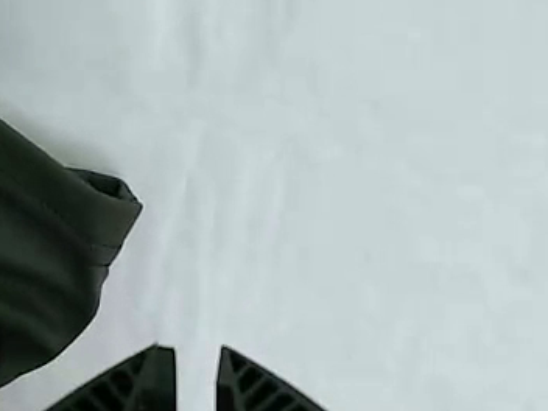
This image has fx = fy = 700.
> Now find how far the surface at x=329, y=190 is from the surface at x=248, y=246. (Unit: millimetres)
roughly 27 mm
> Roughly how far is the surface at x=262, y=307 from the surface at x=262, y=223 in the actual scene? (Unit: millimetres)
roughly 26 mm
> How far does the surface at x=262, y=223 lie from the point of view of this shot? (Unit: millimetres)
roughly 196 mm
> Quick sanity check: the surface at x=39, y=30 more than 300 mm out from the camera? Reply YES or NO.
NO
> How far is the surface at x=262, y=307 from where the picture was taken? (Unit: millimetres)
roughly 204 mm
